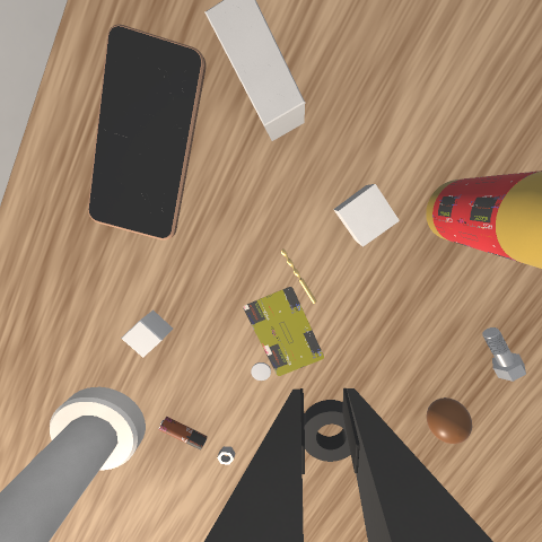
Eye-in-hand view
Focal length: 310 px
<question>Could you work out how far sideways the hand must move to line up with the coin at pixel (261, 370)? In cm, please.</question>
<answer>4.8 centimetres to the left</answer>
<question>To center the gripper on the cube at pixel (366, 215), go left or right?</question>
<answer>right</answer>
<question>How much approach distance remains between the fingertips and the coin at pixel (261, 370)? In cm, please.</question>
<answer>17.8 centimetres</answer>
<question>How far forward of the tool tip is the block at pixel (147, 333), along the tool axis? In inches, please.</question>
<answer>6.2 inches</answer>
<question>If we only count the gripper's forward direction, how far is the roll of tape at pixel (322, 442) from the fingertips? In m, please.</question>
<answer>0.165 metres</answer>
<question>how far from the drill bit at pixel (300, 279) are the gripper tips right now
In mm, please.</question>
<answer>181 millimetres</answer>
